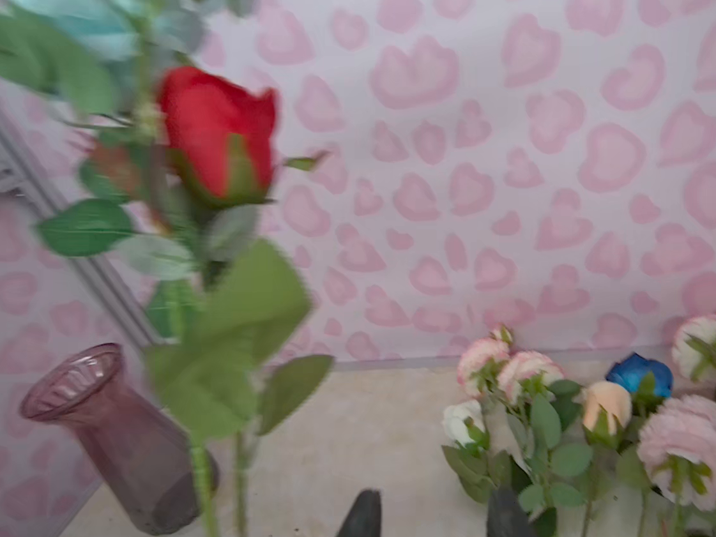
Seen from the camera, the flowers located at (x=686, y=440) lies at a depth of 31 centimeters.
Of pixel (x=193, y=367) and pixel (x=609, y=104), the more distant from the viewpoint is pixel (x=609, y=104).
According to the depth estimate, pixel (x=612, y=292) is 50 centimeters from the camera.
